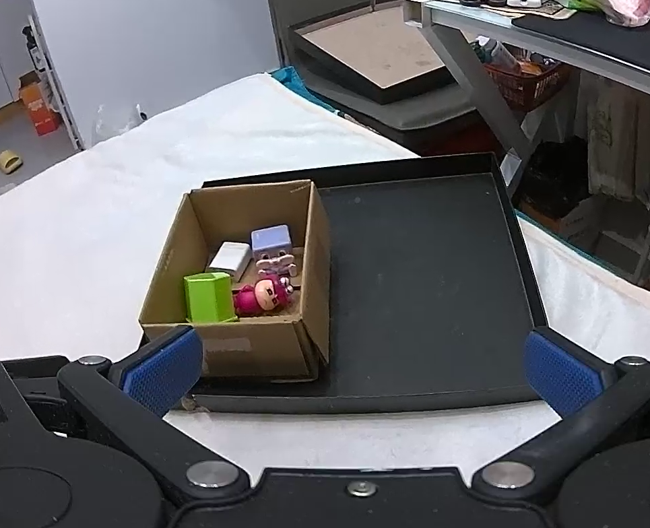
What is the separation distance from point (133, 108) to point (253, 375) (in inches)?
60.13

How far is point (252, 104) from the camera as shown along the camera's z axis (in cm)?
90.4

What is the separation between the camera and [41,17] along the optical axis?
54.21 inches

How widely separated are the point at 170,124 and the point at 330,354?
0.636 m

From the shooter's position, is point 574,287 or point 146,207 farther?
point 146,207

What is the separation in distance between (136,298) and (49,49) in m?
1.384

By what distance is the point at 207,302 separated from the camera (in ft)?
1.603

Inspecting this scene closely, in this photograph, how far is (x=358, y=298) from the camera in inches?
20.89

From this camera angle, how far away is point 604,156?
0.750 metres

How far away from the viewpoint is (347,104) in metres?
0.903

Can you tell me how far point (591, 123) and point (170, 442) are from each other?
87.9 centimetres

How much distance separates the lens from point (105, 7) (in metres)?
1.478

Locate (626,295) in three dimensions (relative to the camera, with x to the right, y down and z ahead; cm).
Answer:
(30.6, 3.9, 44.8)

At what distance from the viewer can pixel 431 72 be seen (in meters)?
0.874

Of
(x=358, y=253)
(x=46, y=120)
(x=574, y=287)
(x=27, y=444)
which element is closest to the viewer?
(x=27, y=444)

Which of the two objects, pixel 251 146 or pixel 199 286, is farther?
pixel 251 146

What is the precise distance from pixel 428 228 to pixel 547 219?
460 mm

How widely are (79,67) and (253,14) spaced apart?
0.713 metres

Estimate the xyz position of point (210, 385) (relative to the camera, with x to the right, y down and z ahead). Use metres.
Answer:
(-0.112, 0.120, 0.475)

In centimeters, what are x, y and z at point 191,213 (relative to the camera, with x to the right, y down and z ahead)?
(-15.3, -5.5, 55.8)

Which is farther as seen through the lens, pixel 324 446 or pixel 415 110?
pixel 415 110

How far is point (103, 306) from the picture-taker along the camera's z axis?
0.578 metres

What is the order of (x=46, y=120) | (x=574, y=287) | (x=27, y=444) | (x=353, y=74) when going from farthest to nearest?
(x=46, y=120) → (x=353, y=74) → (x=574, y=287) → (x=27, y=444)
